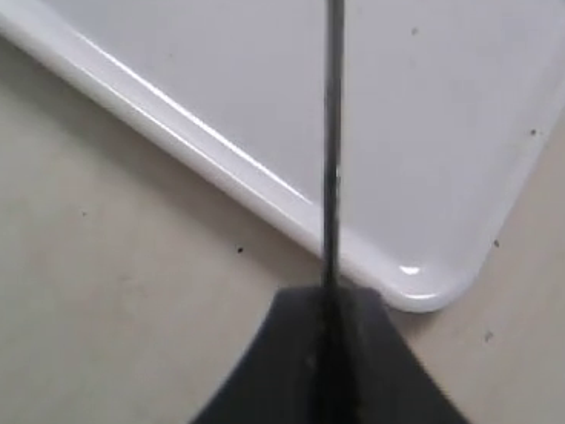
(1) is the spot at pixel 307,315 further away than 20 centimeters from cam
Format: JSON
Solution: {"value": false}
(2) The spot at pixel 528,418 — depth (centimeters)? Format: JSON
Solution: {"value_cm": 32.5}
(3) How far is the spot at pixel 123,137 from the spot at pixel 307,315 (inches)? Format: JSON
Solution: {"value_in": 7.2}
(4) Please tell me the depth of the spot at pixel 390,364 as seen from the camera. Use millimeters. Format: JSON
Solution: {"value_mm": 92}
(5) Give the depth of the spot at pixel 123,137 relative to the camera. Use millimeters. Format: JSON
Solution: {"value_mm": 272}
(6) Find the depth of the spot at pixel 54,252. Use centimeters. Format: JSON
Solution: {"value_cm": 26.4}
